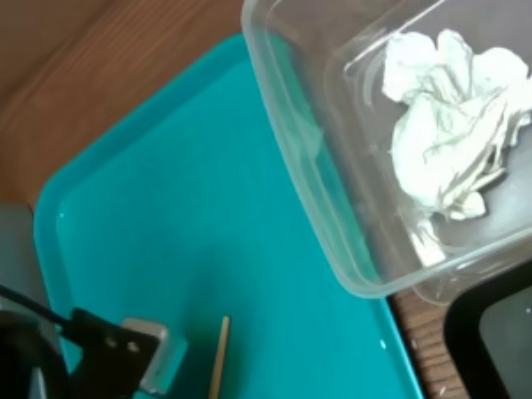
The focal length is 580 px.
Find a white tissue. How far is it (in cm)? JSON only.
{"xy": [471, 94], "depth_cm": 33.3}
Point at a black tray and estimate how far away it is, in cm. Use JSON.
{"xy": [513, 315], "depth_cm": 33.5}
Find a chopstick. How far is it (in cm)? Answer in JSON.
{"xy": [223, 341], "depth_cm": 43.6}
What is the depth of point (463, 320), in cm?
34.3
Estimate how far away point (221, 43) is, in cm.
43.1
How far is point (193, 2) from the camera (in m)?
0.471
